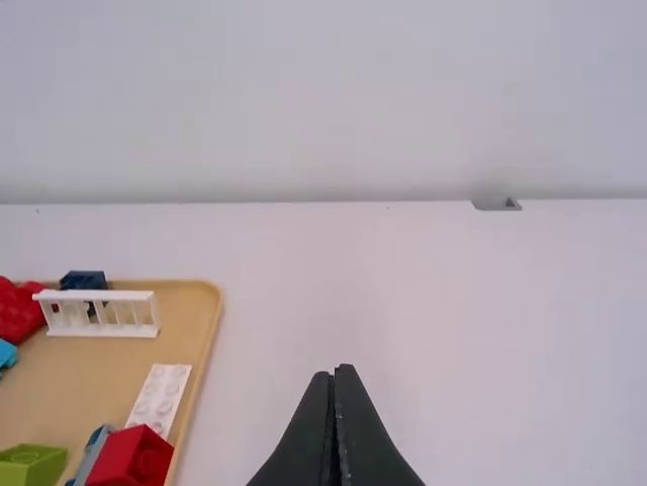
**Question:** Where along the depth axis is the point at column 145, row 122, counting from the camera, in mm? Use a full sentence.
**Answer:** The camera is separated from the point at column 145, row 122 by 521 mm.

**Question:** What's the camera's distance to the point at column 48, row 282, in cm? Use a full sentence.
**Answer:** The camera sees the point at column 48, row 282 at a depth of 39.5 cm.

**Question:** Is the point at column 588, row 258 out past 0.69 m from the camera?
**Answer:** no

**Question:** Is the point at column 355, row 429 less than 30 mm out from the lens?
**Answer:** no

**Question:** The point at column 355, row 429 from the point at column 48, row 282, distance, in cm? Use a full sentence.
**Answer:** A string stretched from the point at column 355, row 429 to the point at column 48, row 282 would measure 44.1 cm.

